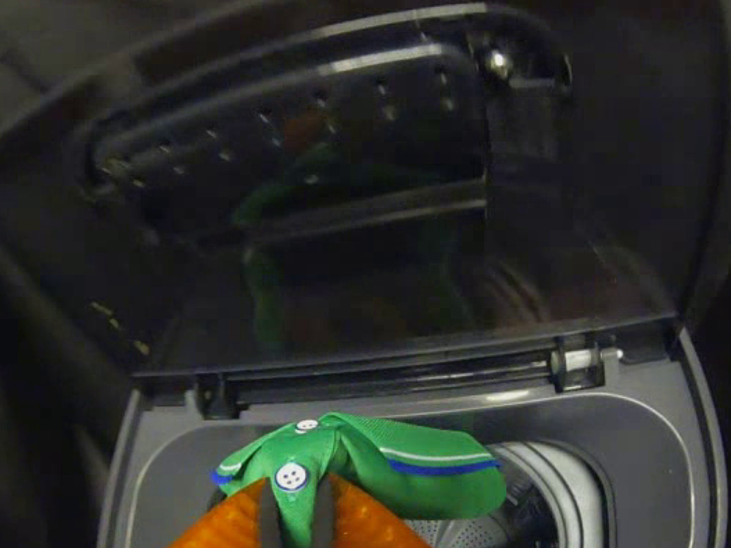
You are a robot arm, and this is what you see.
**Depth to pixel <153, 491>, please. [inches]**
9.8 in.

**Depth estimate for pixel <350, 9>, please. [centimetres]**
41.6 cm.

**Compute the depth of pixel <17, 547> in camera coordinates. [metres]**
0.353 m.

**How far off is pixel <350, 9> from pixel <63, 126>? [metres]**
0.422 m.

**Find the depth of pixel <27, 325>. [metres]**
0.588 m.

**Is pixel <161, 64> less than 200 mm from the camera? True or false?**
False.

